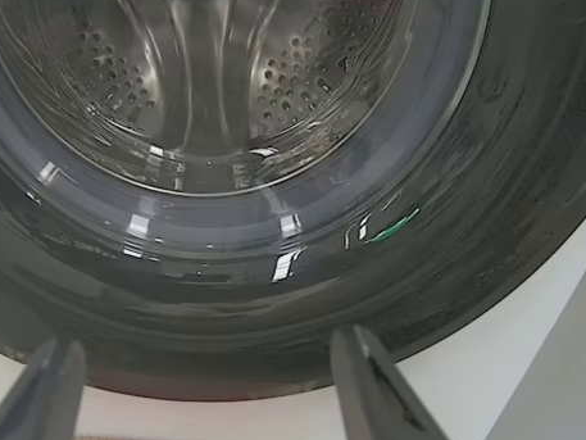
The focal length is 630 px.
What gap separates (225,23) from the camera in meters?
0.351

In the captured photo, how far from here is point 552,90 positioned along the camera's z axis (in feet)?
1.112

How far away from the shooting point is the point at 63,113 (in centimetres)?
35.8

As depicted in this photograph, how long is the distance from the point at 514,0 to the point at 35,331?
0.317m

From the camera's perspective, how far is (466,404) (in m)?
0.501

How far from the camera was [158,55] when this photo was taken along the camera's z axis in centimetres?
35.5

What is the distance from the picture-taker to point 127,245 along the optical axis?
37.5cm

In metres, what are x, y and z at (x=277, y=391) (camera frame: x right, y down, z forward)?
(-0.010, 0.113, 0.407)

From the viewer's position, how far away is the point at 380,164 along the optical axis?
1.277 ft

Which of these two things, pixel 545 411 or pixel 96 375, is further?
pixel 545 411

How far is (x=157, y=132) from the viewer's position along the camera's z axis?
1.236ft

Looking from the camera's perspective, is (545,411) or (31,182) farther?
(545,411)

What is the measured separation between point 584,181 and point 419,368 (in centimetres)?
18.2

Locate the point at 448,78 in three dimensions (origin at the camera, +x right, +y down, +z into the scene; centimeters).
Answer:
(8.3, -7.6, 35.3)

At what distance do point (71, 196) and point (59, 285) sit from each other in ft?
0.180

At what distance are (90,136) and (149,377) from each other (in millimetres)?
154
